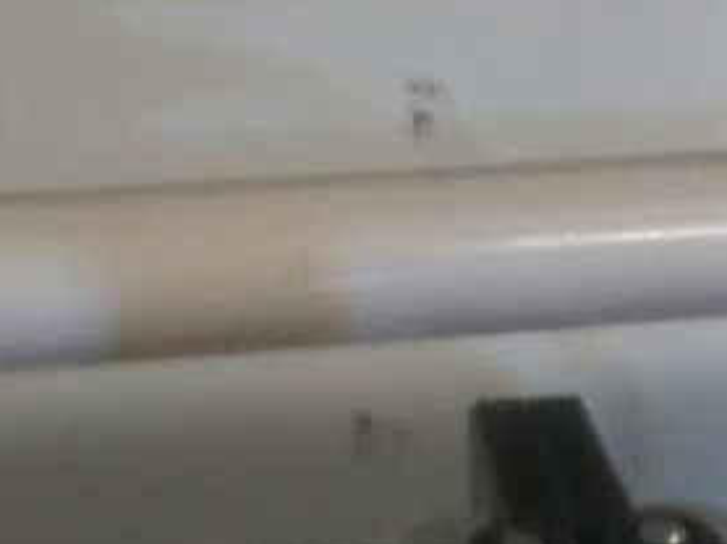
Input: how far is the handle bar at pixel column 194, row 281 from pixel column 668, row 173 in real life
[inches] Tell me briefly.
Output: ~2 in
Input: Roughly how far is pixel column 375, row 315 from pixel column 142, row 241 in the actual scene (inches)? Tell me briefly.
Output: About 1 in, straight-line.
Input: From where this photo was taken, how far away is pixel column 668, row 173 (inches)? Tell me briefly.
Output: Its depth is about 7 in.
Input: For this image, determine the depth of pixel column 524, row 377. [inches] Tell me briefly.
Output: It's 13 in away.
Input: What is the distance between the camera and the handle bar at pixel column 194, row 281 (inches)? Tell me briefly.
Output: The depth is 7 in.
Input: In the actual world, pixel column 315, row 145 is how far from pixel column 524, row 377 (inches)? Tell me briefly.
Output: I'd say 3 in.
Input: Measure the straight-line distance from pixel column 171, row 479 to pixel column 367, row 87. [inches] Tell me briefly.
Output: Straight line: 4 in.
